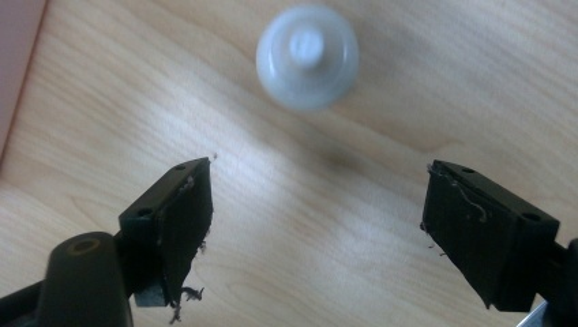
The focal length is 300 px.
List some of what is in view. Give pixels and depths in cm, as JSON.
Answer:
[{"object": "bottle", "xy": [307, 57], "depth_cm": 13.4}]

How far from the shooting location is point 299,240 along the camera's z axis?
158mm

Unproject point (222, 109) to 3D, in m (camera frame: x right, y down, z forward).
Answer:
(-0.032, -0.026, 0.142)

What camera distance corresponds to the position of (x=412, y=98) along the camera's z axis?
13.6 cm

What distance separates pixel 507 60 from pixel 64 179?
224 mm

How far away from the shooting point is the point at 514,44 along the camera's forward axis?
0.128m

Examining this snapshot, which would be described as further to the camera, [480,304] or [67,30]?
[480,304]

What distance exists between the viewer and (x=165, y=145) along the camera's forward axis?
0.149 meters

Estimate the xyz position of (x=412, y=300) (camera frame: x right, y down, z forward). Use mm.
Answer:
(69, 76, 163)

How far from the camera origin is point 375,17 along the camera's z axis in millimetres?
128

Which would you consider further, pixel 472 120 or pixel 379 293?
pixel 379 293

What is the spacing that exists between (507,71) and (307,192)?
0.348ft

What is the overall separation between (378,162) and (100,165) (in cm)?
14.2

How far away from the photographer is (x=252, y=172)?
14.9 cm

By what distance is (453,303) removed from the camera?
0.162 metres

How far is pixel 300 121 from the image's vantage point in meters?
0.142
